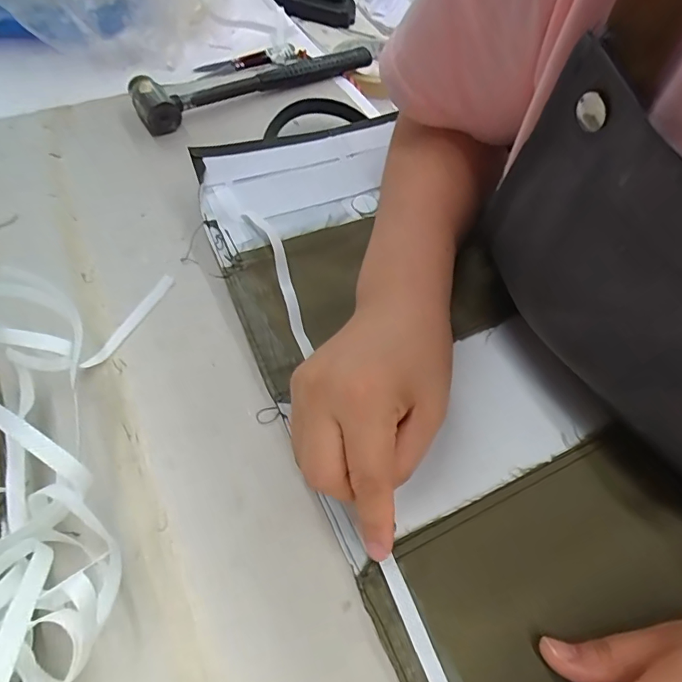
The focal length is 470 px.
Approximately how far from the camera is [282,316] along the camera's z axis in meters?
0.317

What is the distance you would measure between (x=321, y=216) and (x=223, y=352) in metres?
0.134

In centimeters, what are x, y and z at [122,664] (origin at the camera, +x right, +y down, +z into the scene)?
(-9.7, 14.4, 21.1)

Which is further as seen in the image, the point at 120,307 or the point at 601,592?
the point at 120,307

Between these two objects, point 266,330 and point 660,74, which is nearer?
point 660,74

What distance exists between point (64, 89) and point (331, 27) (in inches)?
12.59

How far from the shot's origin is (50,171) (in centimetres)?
38.4

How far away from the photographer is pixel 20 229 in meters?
0.349

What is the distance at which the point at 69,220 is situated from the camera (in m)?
0.362

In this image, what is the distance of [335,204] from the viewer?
1.215 feet

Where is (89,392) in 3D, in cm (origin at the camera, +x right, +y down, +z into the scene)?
(-14.9, 3.0, 27.9)

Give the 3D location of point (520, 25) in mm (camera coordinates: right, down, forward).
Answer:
(83, -146, 218)

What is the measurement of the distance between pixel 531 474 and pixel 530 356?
0.274ft

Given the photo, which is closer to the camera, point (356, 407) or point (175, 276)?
point (356, 407)

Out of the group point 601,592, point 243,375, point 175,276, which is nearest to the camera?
point 601,592

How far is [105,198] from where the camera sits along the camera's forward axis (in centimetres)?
38.5

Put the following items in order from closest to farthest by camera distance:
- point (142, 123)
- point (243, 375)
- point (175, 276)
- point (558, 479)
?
point (558, 479) < point (243, 375) < point (175, 276) < point (142, 123)

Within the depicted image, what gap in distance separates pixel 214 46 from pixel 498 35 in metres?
0.398

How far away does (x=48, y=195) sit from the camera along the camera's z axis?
370mm

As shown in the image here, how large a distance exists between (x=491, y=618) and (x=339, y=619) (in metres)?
0.072

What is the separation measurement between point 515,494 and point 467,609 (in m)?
0.065

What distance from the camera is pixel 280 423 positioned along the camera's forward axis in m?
0.280

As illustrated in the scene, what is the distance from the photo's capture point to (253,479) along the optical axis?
0.260 m
